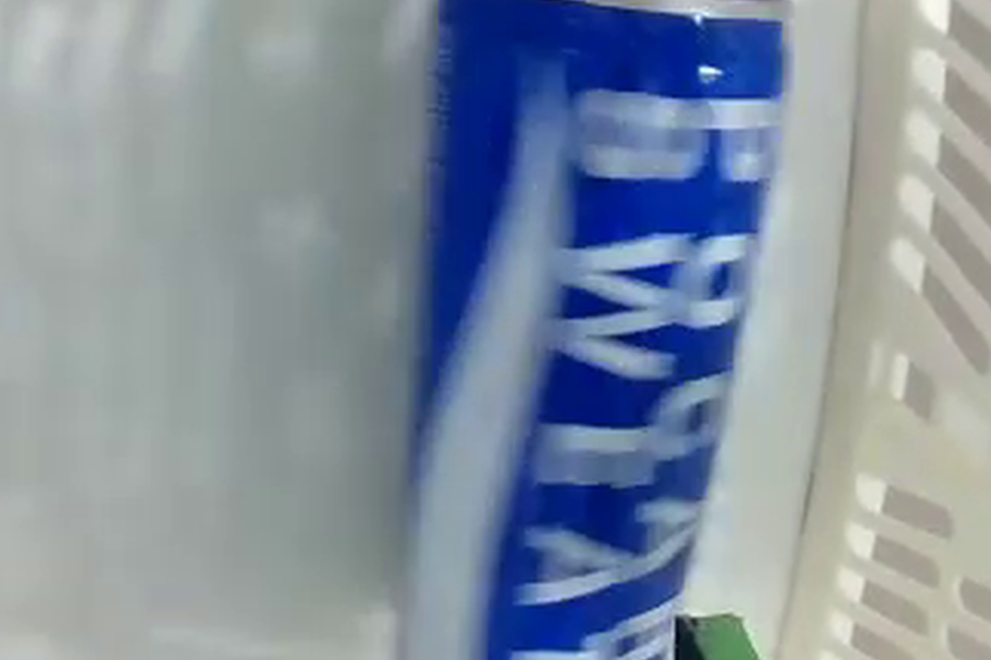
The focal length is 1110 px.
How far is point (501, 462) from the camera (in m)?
0.175
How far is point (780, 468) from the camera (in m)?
0.229
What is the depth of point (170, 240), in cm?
19.2
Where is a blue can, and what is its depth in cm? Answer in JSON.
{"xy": [609, 105], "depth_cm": 14.9}
